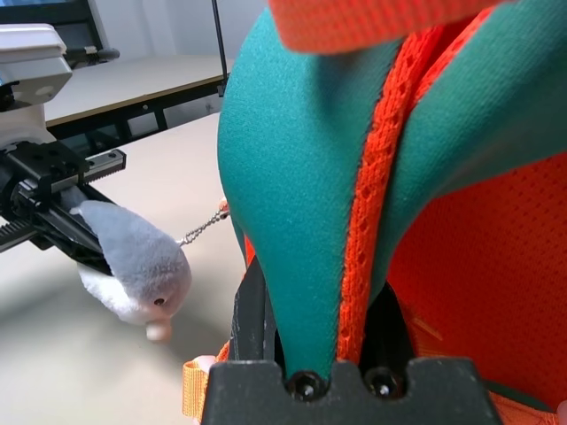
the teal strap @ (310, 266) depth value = 6.9 cm
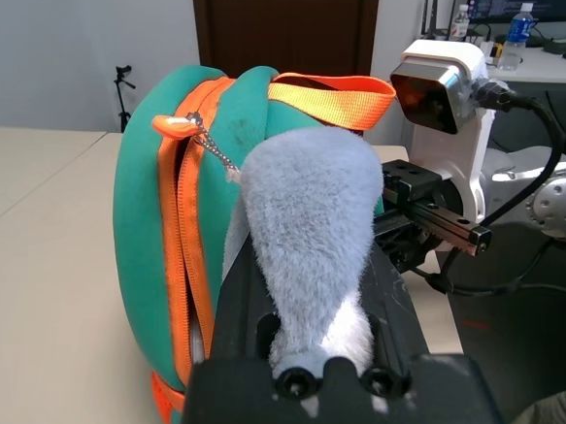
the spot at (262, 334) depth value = 8.2 cm
